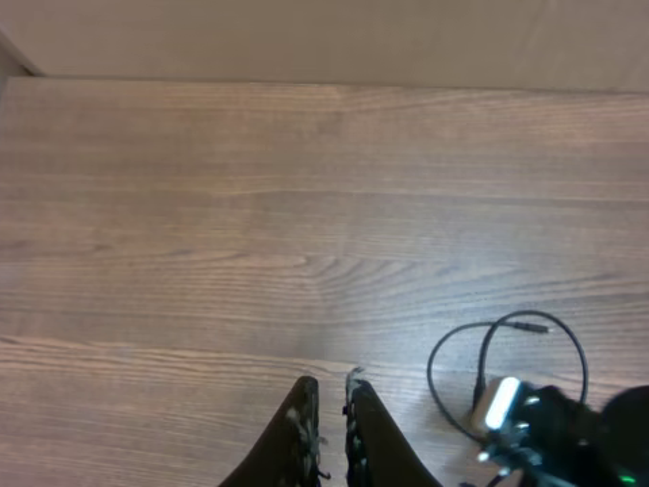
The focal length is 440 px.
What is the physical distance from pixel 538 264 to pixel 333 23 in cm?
38.1

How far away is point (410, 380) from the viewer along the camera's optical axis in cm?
49.5

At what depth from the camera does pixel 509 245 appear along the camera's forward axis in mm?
534

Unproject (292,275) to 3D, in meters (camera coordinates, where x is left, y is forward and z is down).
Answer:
(0.039, 0.544, 0.039)

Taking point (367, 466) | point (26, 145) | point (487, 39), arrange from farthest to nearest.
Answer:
point (26, 145)
point (487, 39)
point (367, 466)

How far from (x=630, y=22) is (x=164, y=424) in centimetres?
69.6

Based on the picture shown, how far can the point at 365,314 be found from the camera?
20.55 inches

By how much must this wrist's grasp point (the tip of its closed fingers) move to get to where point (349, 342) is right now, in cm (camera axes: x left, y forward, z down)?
(-2.7, 41.8, 8.2)

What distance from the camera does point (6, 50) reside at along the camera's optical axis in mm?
634

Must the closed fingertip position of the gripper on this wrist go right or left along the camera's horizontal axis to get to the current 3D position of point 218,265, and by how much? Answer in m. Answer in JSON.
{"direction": "left", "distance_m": 0.134}

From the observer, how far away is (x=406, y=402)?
0.489 m

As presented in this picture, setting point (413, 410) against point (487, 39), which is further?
point (487, 39)

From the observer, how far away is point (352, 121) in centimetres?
60.4

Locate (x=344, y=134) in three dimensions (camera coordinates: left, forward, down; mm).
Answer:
(-27, 598, -148)

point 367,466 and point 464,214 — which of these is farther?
point 464,214

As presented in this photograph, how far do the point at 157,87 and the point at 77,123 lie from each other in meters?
0.124

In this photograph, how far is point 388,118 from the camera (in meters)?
0.601

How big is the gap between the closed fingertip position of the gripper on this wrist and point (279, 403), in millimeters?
433

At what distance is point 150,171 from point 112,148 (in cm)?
7.0

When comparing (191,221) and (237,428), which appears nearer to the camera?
(237,428)

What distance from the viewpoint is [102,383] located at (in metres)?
0.521

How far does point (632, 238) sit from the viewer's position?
1.719ft

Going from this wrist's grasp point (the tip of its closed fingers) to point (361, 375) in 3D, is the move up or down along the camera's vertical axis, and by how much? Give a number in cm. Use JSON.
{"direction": "down", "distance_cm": 11.7}

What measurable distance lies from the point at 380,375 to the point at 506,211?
0.842ft

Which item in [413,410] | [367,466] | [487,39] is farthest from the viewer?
[487,39]

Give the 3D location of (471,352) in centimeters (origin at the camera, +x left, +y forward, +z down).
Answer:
(-16.9, 49.9, 12.5)

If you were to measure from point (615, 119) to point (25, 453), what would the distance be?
0.839 m
